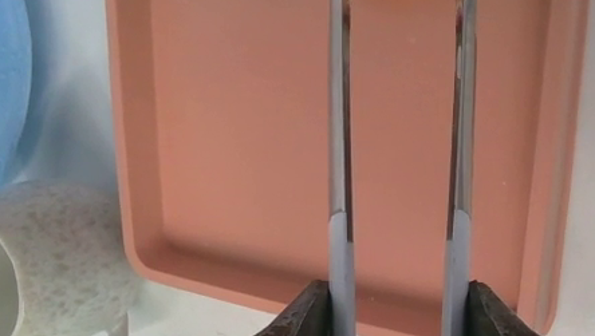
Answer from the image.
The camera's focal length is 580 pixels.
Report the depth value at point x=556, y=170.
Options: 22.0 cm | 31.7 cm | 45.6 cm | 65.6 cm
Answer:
22.0 cm
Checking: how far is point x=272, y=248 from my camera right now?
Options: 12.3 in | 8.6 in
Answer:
12.3 in
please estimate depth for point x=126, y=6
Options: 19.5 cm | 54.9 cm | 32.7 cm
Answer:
32.7 cm
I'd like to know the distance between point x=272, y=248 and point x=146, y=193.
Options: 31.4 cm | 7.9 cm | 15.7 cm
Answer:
7.9 cm
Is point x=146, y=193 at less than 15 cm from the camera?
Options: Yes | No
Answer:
No
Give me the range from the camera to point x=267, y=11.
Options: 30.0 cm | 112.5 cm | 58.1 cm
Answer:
30.0 cm
